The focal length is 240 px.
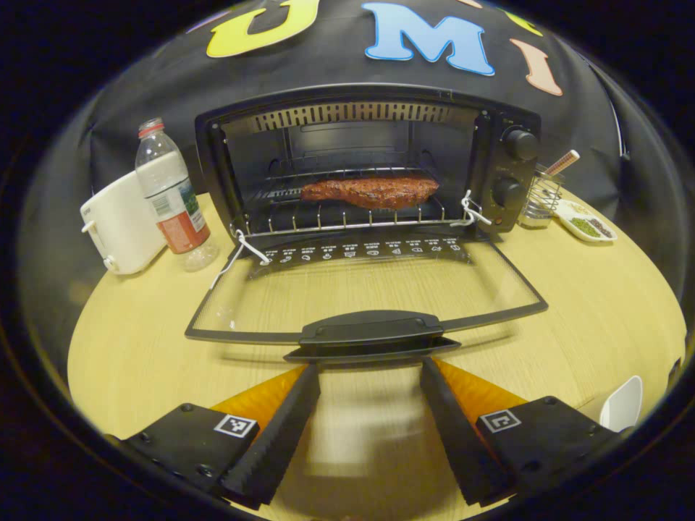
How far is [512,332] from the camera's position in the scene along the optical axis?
0.523 feet

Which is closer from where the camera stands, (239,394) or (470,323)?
(239,394)

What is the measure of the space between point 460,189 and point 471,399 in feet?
0.780

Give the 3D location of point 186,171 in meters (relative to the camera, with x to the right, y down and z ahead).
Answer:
(-0.207, -0.129, 0.221)

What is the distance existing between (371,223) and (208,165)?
19.0 cm

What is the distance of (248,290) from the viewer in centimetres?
23.5

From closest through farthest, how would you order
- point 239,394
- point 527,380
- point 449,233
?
1. point 239,394
2. point 527,380
3. point 449,233

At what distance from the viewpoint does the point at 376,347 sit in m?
0.132

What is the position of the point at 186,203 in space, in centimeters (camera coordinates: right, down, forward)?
(-20.1, -8.0, 22.8)

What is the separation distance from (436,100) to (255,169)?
239 mm

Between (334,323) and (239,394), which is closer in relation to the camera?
(239,394)

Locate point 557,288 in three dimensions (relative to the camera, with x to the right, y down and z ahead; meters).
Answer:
(0.246, 0.036, 0.187)

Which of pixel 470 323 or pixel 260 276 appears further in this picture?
pixel 260 276

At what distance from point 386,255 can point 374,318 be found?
0.395 feet

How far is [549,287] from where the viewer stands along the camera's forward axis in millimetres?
191

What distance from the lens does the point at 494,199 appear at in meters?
0.210

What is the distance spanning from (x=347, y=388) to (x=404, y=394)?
0.041 meters

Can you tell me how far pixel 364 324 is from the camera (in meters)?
0.141

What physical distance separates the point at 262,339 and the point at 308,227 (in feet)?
0.511

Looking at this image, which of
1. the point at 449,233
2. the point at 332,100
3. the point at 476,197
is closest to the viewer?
the point at 332,100

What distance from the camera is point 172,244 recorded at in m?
0.238

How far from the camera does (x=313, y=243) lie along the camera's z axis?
26.7 centimetres

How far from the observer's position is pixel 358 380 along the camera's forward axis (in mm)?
149
